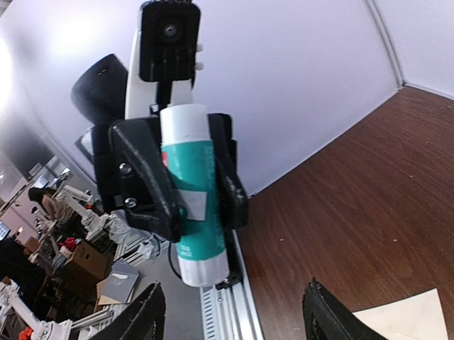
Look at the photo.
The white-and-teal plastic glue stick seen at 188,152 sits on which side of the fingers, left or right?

Confirmed: left.

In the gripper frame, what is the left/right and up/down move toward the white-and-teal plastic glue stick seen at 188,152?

It's 19 mm to the left and 54 mm up in the gripper's frame.

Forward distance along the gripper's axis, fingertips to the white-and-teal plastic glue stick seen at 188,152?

Estimated 30 mm.

